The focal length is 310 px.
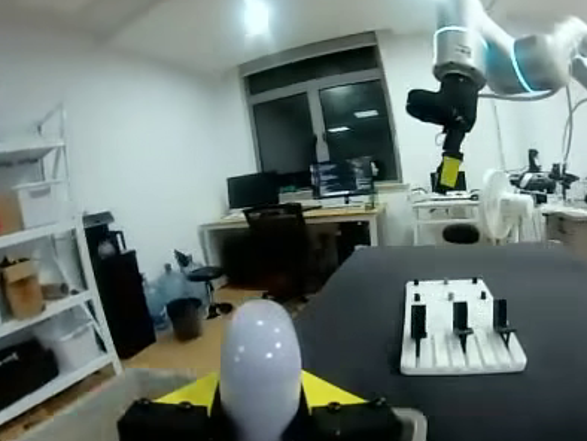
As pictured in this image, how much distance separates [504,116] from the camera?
2.485m

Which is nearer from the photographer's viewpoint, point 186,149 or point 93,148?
point 93,148

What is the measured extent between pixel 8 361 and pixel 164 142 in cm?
222.2

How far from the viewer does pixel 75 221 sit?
1.427m

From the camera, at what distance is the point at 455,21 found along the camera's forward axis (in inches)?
15.67

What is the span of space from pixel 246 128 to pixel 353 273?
327.2 centimetres

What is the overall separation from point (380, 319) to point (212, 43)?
3.034 m

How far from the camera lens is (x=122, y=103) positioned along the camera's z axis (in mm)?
2247

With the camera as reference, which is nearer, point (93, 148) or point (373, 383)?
point (373, 383)

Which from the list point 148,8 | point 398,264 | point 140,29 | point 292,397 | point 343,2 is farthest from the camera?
point 343,2

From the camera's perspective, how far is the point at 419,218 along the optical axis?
2623 millimetres

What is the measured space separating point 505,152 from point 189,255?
317.0 cm

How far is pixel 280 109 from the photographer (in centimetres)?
353.6

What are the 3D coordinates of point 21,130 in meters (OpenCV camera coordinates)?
(-1.767, -0.679, 1.443)

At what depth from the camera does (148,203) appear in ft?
8.051

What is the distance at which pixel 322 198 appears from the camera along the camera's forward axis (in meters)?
2.935

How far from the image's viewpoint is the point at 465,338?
32.6 centimetres

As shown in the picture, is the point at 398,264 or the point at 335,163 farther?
the point at 335,163

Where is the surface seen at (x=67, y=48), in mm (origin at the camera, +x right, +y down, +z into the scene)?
(-1684, -1431, 1708)

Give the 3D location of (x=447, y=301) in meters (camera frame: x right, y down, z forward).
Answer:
(0.256, 0.125, 0.458)

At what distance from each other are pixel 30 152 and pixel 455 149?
1.918 metres

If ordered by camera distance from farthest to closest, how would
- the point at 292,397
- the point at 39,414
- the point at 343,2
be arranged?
the point at 343,2 > the point at 39,414 > the point at 292,397

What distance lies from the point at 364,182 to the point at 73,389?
2777 mm
